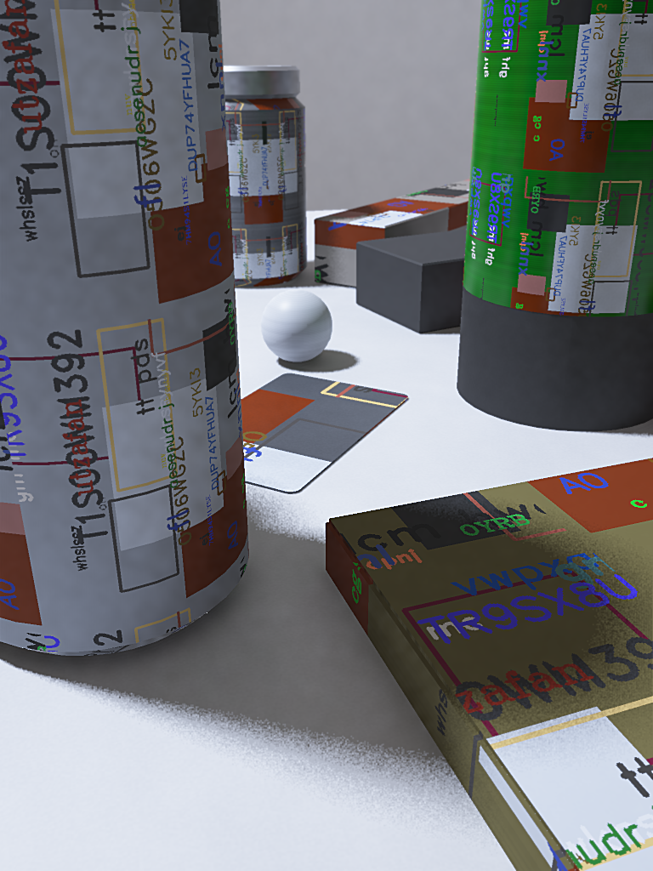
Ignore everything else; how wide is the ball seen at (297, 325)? From the image, the width of the ball seen at (297, 325) is estimated at 28 mm.
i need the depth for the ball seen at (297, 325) In this image, the depth of the ball seen at (297, 325) is roughly 323 mm.
